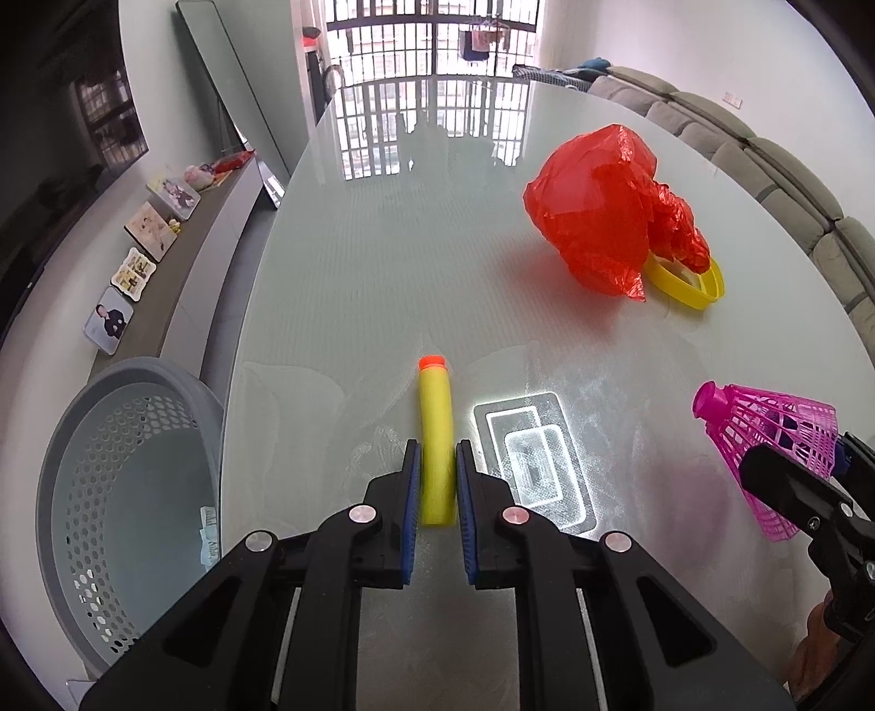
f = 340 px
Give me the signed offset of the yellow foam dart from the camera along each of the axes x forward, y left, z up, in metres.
(0.124, 0.001, -0.027)
